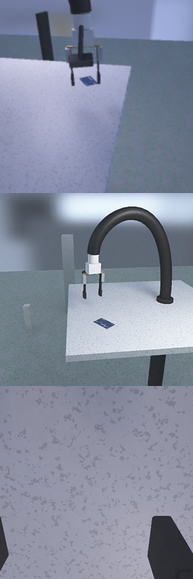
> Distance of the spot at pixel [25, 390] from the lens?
About 5.7 inches from the camera.
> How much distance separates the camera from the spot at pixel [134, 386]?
The depth is 5.6 inches.
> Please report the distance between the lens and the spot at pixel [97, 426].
That's 6.0 inches.
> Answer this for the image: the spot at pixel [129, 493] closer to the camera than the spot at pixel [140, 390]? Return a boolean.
False
